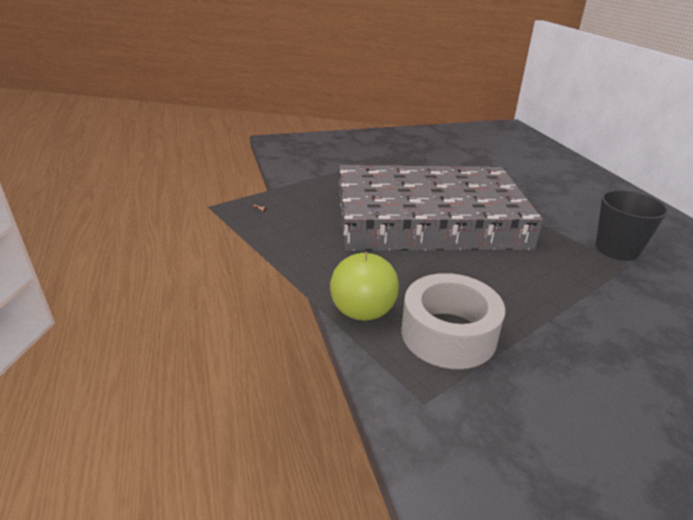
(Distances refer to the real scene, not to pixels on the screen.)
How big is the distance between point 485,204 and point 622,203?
21.8 cm

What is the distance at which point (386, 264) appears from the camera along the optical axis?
576 mm

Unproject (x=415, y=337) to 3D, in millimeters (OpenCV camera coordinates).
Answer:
(76, 86, 541)

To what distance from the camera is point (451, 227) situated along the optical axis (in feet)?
2.341

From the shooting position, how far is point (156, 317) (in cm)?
158.6

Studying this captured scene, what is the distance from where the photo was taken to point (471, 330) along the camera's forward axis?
0.514 meters

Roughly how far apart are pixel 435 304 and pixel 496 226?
0.627ft

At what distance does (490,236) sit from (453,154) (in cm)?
39.3

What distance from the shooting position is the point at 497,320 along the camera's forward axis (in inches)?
20.79

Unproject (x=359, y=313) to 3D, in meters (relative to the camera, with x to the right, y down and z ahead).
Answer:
(0.016, 0.061, 0.565)

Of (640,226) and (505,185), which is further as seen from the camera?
(505,185)

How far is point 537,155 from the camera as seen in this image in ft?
3.534

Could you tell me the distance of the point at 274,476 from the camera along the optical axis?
1.133 m

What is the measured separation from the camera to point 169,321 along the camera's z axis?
157.1 cm

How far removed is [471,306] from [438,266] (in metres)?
0.121

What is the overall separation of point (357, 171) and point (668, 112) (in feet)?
1.895

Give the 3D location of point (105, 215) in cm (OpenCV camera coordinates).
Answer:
(-100.0, -18.7, 212.5)

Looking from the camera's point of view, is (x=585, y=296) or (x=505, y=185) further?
(x=505, y=185)

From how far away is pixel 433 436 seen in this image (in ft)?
1.512

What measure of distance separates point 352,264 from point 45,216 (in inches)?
78.00
